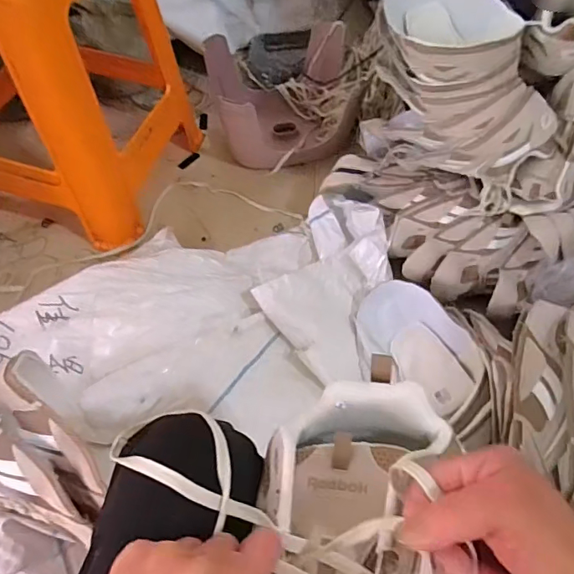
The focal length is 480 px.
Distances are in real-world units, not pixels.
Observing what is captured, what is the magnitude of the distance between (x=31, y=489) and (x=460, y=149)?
67.6 centimetres

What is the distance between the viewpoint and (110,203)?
2.757 feet

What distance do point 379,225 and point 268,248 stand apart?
19.9 centimetres

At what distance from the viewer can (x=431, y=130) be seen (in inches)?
28.40

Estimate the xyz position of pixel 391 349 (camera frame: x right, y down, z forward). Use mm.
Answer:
(164, 98, 762)

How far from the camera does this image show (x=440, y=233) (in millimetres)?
799

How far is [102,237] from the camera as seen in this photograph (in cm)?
87.2

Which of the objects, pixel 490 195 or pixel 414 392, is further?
pixel 490 195

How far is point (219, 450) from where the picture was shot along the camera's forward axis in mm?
305

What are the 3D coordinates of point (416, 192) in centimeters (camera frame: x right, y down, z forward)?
(22.2, -16.3, 83.2)

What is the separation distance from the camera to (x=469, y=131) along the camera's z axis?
68.4 centimetres

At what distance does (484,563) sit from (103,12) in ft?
3.928

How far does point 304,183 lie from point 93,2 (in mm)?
591

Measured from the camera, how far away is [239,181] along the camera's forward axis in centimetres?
103.4

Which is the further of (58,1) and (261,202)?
(261,202)

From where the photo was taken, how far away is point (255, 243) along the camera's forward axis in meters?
0.888

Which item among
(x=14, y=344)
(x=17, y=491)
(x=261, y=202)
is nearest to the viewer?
(x=17, y=491)

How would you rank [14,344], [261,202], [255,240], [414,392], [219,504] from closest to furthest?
[219,504] < [414,392] < [14,344] < [255,240] < [261,202]

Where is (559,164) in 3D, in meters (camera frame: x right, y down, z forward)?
(0.391, -0.176, 0.696)

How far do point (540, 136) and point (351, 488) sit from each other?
1.896 feet

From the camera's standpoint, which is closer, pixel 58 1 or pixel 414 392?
pixel 414 392

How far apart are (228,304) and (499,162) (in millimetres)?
450

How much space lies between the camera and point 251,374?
2.273 feet
